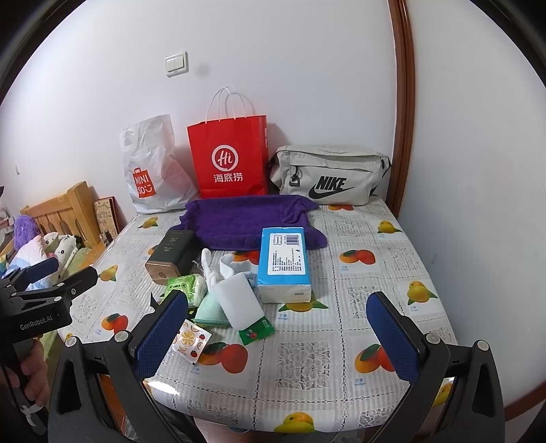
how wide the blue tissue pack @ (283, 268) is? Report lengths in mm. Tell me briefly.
87 millimeters
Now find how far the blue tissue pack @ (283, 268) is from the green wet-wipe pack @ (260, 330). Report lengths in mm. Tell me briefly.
The distance is about 112 millimeters.
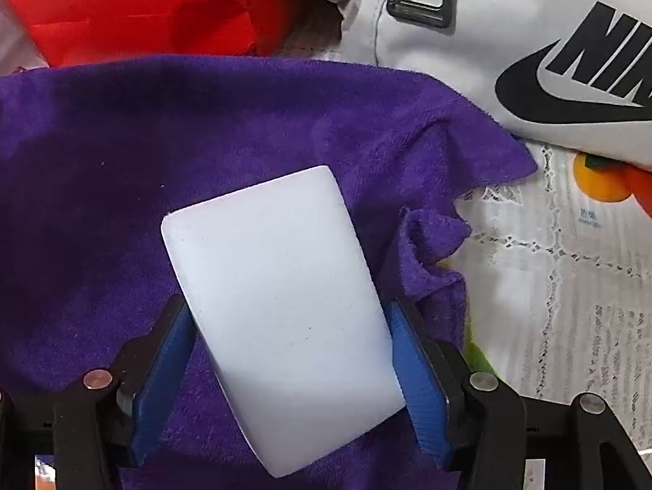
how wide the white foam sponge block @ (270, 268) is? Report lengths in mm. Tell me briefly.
49 millimeters
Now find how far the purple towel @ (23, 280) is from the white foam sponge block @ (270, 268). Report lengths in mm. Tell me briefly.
The distance is about 167 millimeters.
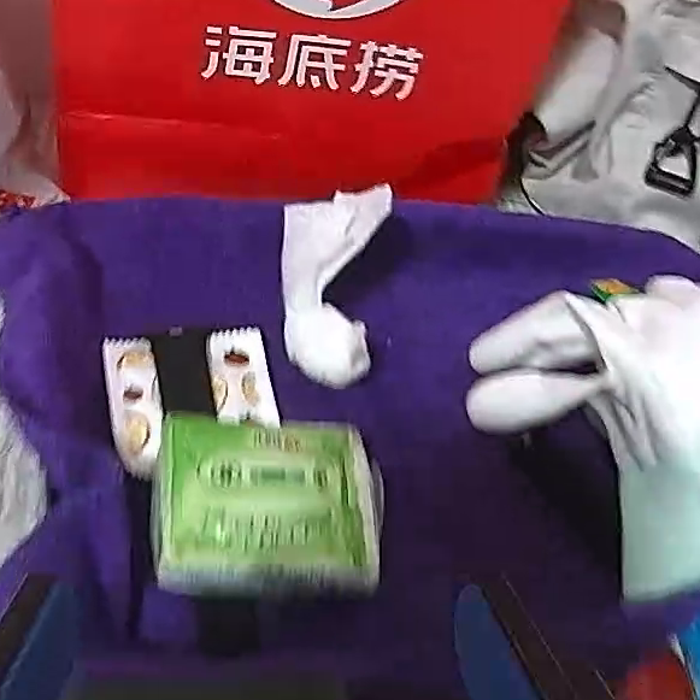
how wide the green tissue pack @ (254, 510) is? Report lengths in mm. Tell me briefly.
75 millimeters
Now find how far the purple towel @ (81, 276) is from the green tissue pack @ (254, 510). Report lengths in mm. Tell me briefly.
The distance is about 122 millimeters.
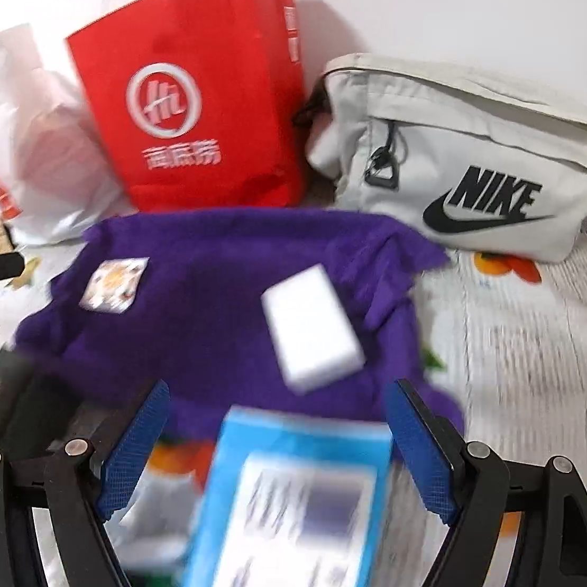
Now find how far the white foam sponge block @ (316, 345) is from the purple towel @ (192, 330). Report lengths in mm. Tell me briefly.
The distance is about 117 millimeters.
